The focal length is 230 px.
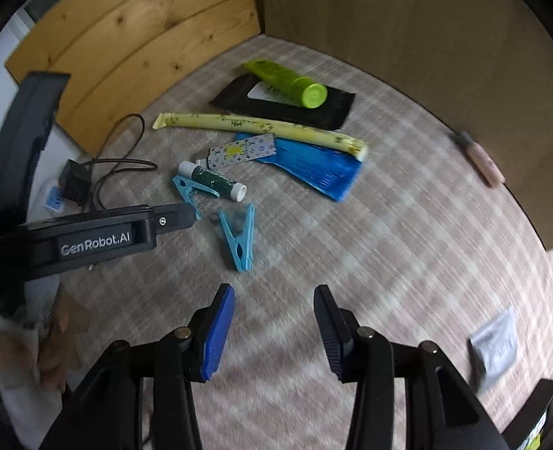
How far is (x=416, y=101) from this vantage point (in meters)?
0.204

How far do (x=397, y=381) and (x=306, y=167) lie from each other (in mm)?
197

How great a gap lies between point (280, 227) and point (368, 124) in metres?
0.141

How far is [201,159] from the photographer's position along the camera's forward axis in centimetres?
20.7

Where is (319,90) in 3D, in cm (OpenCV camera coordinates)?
(3.9, -12.2, 17.7)

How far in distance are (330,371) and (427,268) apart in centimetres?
11.2

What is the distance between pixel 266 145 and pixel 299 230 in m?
0.081

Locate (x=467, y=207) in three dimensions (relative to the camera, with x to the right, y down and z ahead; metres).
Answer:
(0.184, -0.018, 0.160)

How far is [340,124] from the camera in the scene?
190mm

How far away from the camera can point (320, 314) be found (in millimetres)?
103

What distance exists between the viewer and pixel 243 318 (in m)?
0.164

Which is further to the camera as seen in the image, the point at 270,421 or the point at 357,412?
the point at 270,421

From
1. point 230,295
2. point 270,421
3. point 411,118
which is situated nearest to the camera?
point 230,295

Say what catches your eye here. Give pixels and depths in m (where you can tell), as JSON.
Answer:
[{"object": "lighter", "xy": [242, 151], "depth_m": 0.196}, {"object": "blue clothespin", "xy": [239, 236], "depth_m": 0.182}, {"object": "grey sachet", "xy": [495, 347]}, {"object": "glue stick", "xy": [214, 179], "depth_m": 0.188}]

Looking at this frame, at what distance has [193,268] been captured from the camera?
0.183m

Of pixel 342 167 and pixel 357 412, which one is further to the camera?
pixel 342 167

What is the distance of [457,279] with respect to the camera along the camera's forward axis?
5.68 inches

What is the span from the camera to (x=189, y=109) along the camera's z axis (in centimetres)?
24.9
